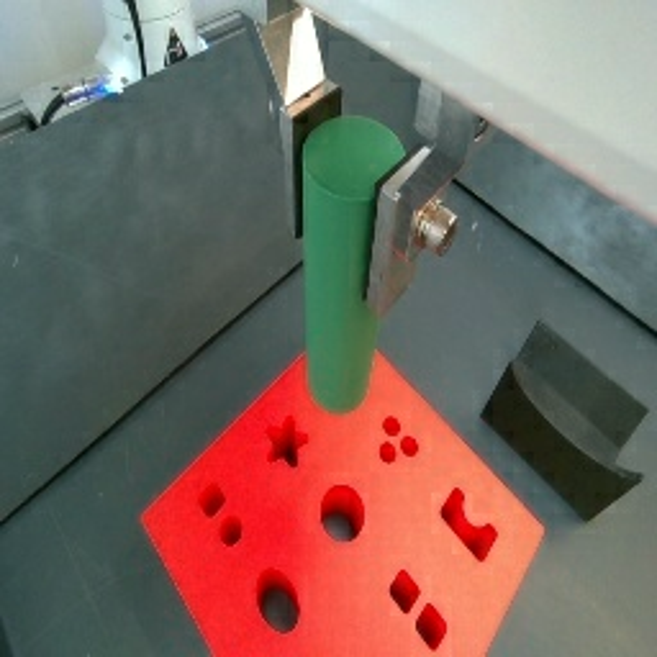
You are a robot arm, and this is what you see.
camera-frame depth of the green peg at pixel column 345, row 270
Close to 134 mm.
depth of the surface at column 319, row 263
Close to 136 mm.
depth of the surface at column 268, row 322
Close to 466 mm.
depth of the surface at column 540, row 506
Close to 380 mm.
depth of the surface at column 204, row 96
Close to 428 mm.
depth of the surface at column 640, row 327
Close to 495 mm.
